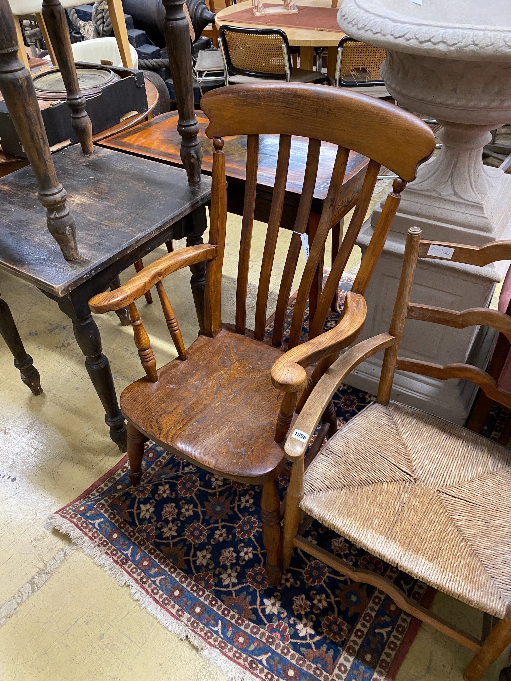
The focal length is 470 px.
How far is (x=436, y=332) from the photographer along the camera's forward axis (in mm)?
1555

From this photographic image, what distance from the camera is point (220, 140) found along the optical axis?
119 cm

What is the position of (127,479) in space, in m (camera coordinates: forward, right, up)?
(1.58, -0.43, -0.47)

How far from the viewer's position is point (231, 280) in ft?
7.93

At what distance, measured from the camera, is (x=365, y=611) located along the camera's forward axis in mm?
1247

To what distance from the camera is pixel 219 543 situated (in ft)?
4.59

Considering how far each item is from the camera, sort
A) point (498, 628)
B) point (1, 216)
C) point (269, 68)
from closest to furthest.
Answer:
point (498, 628), point (1, 216), point (269, 68)

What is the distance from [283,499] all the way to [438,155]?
118cm

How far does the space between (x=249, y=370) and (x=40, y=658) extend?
0.92 metres

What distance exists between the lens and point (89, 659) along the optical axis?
3.91ft

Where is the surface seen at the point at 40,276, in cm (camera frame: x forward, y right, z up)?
(115, -53, 16)

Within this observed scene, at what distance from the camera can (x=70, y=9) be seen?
446cm

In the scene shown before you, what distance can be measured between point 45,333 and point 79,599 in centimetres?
123

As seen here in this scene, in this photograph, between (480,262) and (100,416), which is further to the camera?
(100,416)

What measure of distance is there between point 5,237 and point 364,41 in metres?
1.04

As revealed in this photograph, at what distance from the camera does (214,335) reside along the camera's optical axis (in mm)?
1458

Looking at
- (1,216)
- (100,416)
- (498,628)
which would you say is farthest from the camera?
(100,416)

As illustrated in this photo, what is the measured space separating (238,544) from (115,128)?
64.9 inches

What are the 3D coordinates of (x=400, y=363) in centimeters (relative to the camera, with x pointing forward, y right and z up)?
(122, 38, -6)

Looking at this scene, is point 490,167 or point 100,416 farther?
point 100,416

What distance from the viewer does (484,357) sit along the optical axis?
1.79 m

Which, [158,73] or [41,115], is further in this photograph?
[158,73]

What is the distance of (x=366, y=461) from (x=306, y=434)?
0.92 feet
